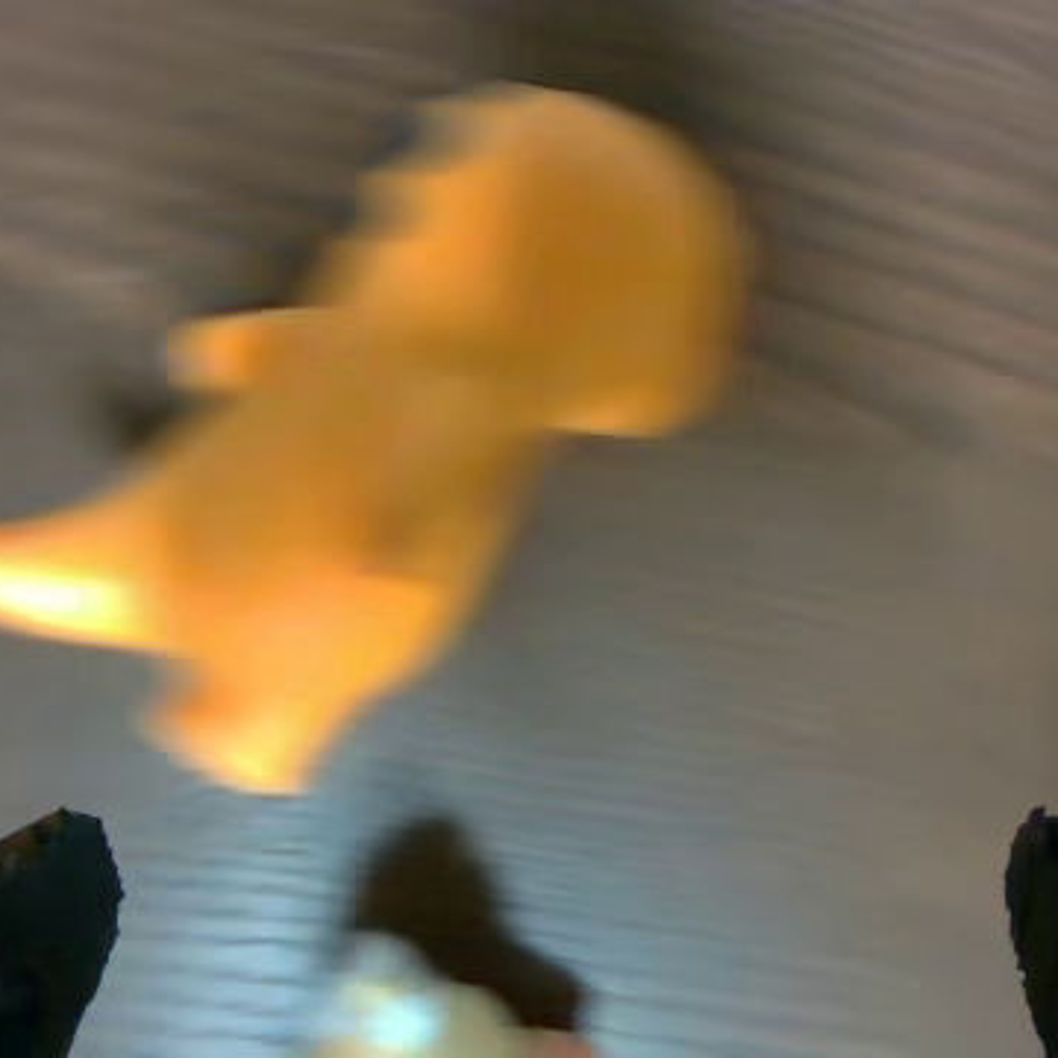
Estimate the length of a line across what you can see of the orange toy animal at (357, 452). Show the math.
Real size ≈ 13.0 cm
Endpoints: (115, 644), (707, 176)
Size in the image = √((707 − 115)² + (644 − 176)²) = 755 px
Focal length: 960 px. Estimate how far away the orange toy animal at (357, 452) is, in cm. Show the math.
Depth = focal length × real size / size in the image = 960 × 13.0 / 755 = 16.5 cm
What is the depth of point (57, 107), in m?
0.21
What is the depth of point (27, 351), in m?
0.21
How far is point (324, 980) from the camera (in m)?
0.21
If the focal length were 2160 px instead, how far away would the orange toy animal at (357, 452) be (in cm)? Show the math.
Depth = focal length × real size / size in the image = 2160 × 13.0 / 755 = 37.2 cm
